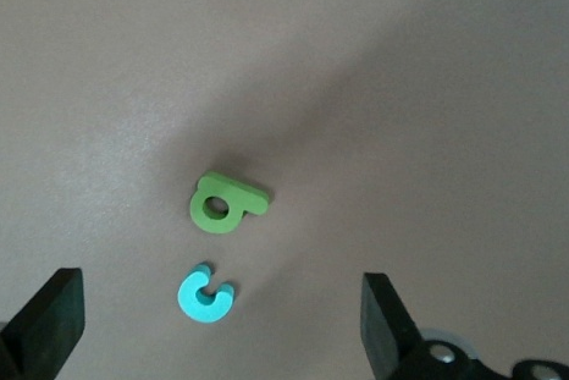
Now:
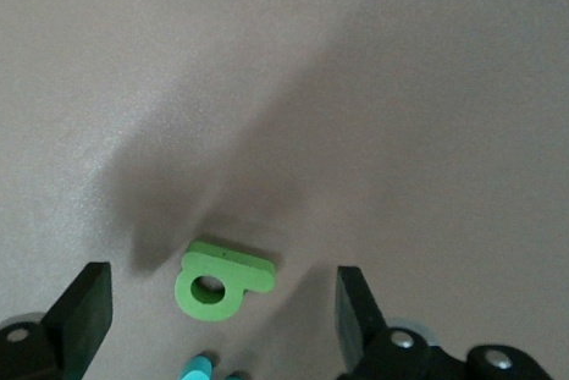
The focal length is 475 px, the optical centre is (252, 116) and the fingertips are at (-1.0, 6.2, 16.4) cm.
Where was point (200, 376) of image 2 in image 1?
[201, 277]
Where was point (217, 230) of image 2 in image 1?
[228, 163]
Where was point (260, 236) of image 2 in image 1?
[261, 171]
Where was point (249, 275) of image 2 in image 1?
[248, 199]
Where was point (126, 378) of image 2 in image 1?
[142, 275]
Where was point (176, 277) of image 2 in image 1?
[192, 196]
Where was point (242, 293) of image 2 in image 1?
[242, 213]
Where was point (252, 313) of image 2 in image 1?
[248, 229]
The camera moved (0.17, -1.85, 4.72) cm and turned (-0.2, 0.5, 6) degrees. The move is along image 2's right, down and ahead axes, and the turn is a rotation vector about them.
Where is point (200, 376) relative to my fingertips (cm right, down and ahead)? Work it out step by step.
Match in image 1: (201, 277)
Lens distortion: small
Corrected for the turn = (201, 277) rotated by (0.2, -0.5, -6) degrees = (214, 280)
Disparity in y = 280 − 376 = -96 px
Pixels from centre = 280 − 116 = 164 px
Depth = (focal length × move down − pixels from centre × move ahead) ÷ disparity = (475 × (-1.85) − 164 × 4.72) ÷ (-96) = (-878.75 − 774.08) ÷ (-96) = -1652.83 ÷ (-96) = 17.2 cm
Right of the camera = (x − centre x) × depth ÷ focal length = (200 − 252) × 17.2 ÷ 475 = -1.9 cm
Down from the camera = (y − centre y) × depth ÷ focal length = (376 − 116) × 17.2 ÷ 475 = 9.4 cm
Offset = (right, down, depth) − fingertips = (-1.9, 9.4, 17.2) − (-1.0, 6.2, 16.4) = (-0.9, 3.2, 0.8) cm
Between the fingers? no
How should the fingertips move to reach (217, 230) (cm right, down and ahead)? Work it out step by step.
Match in image 1: (228, 163)
Lens distortion: small
Corrected for the turn = (228, 163) rotated by (0.2, -0.5, -6) degrees = (229, 164)
Disparity in y = 164 − 230 = -66 px
Pixels from centre = 164 − 116 = 48 px
Depth = (focal length × move down − pixels from centre × move ahead) ÷ disparity = (475 × (-1.85) − 48 × 4.72) ÷ (-66) = (-878.75 − 226.56) ÷ (-66) = -1105.31 ÷ (-66) = 16.7 cm
Right of the camera = (x − centre x) × depth ÷ focal length = (217 − 252) × 16.7 ÷ 475 = -1.2 cm
Down from the camera = (y − centre y) × depth ÷ focal length = (230 − 116) × 16.7 ÷ 475 = 4.0 cm
Offset = (right, down, depth) − fingertips = (-1.2, 4.0, 16.7) − (-1.0, 6.2, 16.4) = (-0.2, -2.2, 0.3) cm
Between the fingers? no
